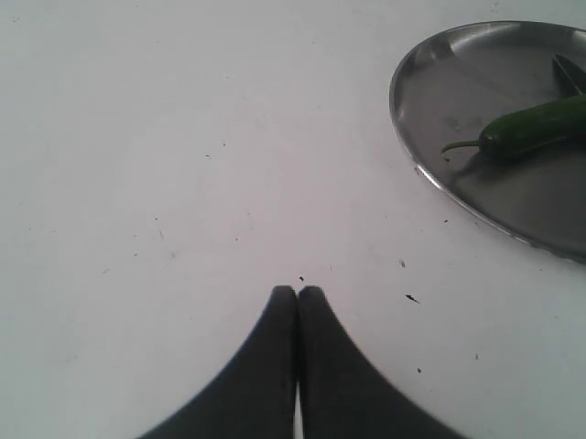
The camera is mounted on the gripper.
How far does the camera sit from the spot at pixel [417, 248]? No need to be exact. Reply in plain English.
About 10 inches from the camera.
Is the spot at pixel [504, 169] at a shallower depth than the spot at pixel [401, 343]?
no
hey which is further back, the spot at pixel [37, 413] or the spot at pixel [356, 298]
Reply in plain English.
The more distant is the spot at pixel [356, 298].
